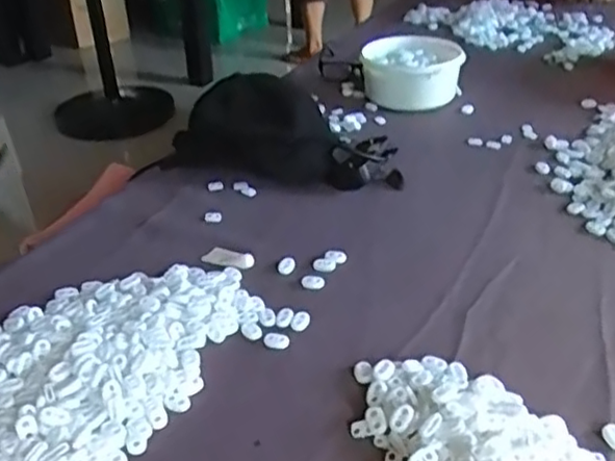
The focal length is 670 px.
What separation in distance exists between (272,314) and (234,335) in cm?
4.4

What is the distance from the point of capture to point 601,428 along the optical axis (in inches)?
19.88

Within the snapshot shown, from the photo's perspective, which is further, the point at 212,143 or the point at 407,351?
the point at 212,143

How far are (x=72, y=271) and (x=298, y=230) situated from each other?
0.924ft

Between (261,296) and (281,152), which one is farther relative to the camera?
(281,152)

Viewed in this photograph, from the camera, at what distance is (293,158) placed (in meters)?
0.877

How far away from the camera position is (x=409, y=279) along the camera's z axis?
26.98 inches

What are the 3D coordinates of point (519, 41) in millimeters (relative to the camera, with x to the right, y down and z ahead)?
(446, -398, 1406)

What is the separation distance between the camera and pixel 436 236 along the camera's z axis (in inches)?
30.05

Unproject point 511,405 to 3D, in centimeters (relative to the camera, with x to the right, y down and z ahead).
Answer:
(15.5, 13.3, 50.7)

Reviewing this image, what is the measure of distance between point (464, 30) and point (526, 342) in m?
1.033

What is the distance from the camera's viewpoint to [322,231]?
30.14 inches

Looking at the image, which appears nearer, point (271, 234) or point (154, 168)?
point (271, 234)

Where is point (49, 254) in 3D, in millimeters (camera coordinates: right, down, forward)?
(-308, 29, 791)

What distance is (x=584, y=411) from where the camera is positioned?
524 mm

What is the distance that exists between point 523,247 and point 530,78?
60.5 cm

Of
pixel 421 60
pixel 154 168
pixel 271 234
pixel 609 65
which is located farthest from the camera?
pixel 609 65

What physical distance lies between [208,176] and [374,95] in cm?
32.7

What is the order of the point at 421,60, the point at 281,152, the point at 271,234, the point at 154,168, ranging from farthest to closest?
the point at 421,60 > the point at 154,168 > the point at 281,152 > the point at 271,234

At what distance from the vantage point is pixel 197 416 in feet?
1.767

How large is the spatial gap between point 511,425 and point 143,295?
0.364m

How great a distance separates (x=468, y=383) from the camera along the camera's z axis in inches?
21.10

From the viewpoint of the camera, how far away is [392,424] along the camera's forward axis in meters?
0.503
